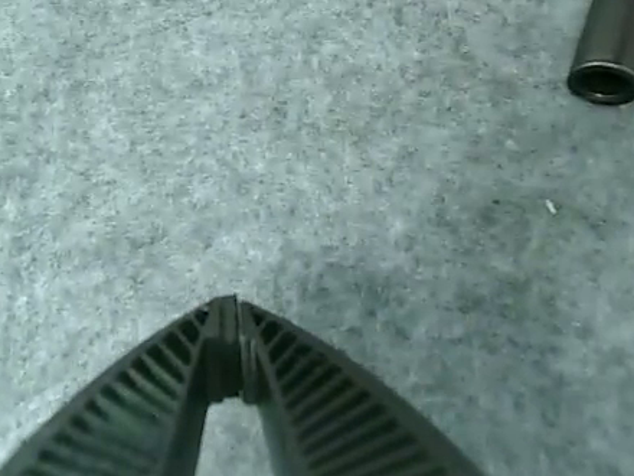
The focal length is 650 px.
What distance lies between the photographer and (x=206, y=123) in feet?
0.603

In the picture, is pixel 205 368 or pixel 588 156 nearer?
pixel 205 368

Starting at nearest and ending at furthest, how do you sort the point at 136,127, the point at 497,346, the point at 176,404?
the point at 176,404 → the point at 497,346 → the point at 136,127

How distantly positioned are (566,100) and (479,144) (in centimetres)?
2.8

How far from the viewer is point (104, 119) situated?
7.29 inches

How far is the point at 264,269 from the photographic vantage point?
0.171 metres

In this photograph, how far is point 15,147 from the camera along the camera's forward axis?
0.183 metres

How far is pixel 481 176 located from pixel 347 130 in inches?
1.50

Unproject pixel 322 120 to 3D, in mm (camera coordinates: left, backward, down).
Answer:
(-1, -183, -33)

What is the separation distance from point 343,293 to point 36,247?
84 millimetres

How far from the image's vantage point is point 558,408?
15.9 centimetres

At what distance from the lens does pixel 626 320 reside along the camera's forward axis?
164mm

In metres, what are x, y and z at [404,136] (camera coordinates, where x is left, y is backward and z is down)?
(-0.024, -0.180, -0.028)

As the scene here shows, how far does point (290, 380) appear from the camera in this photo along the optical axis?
0.341ft

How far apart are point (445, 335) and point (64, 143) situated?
11.8cm

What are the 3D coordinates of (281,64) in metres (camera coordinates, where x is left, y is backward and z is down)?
(0.010, -0.188, -0.051)

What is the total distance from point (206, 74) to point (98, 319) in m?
0.076

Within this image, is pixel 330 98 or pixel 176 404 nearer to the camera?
pixel 176 404

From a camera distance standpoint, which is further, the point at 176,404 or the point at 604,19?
the point at 604,19

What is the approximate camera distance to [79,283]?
171 mm

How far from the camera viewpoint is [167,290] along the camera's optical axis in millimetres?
170

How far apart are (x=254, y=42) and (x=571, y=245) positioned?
0.105 m

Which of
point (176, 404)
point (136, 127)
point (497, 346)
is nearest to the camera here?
point (176, 404)
